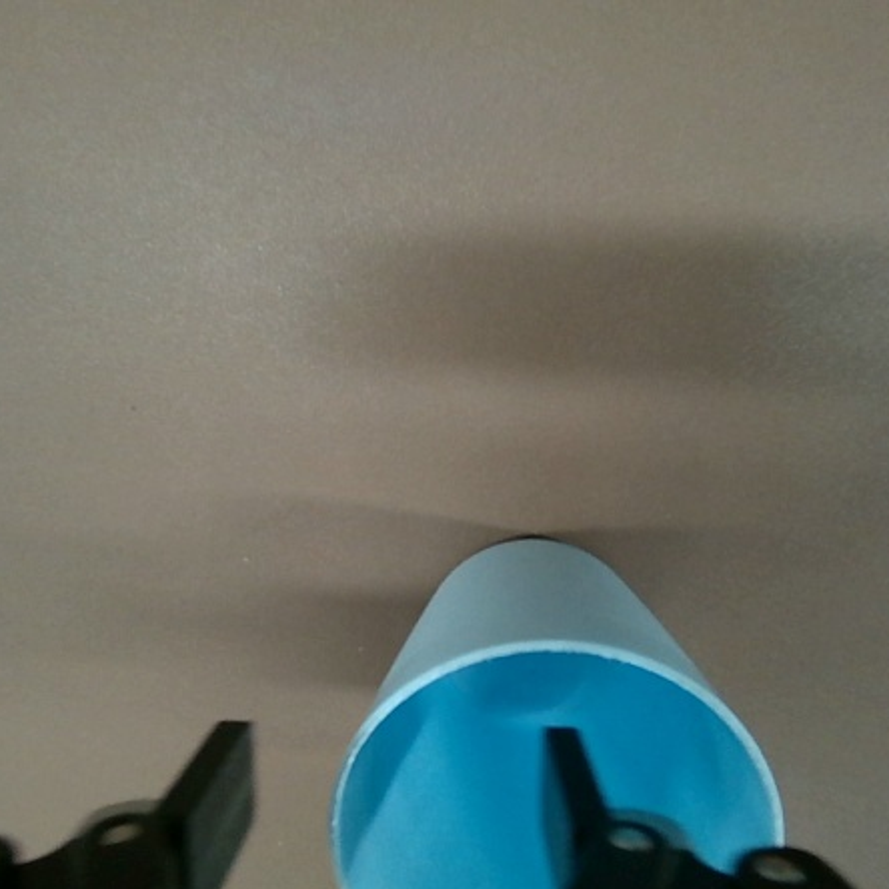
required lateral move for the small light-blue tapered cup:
right
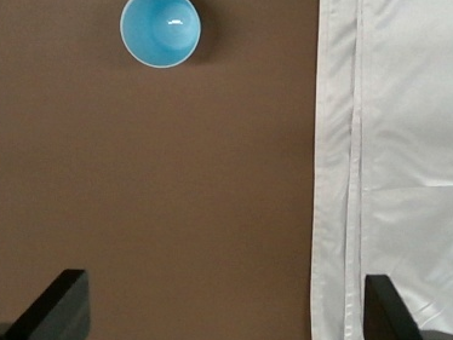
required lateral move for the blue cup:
left
